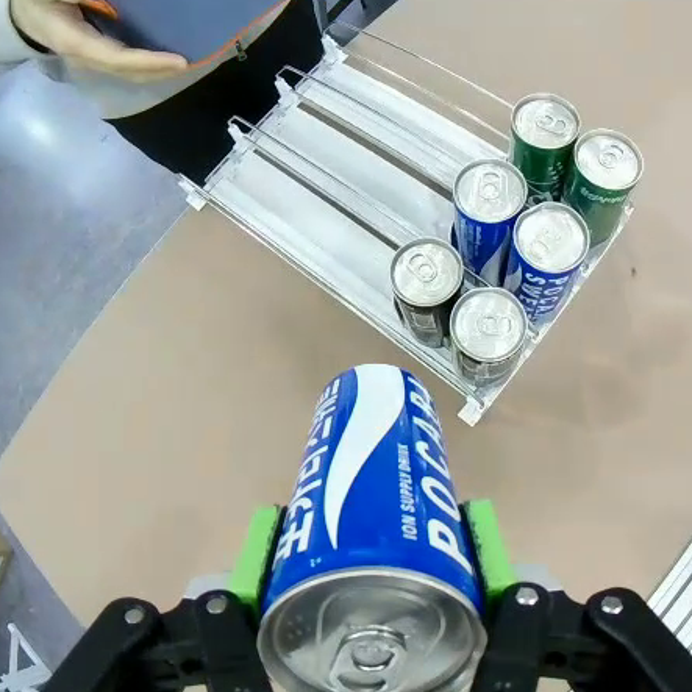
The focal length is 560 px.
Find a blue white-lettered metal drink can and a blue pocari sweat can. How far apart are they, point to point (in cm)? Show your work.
Blue white-lettered metal drink can: pixel (489, 191), depth: about 37.3 cm
Blue pocari sweat can: pixel (375, 597), depth: about 10.2 cm
Difference across the image: about 17.8 cm
Depth difference = 37.3 - 10.2 = 27.1 cm
Total distance = sqrt(difference across the image^2 + depth difference^2) = sqrt(17.8^2 + 27.1^2) = 32.4 cm
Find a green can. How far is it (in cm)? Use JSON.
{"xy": [608, 171], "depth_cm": 36.2}
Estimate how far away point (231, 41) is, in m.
0.342
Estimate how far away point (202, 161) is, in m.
0.765
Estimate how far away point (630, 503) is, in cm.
44.4
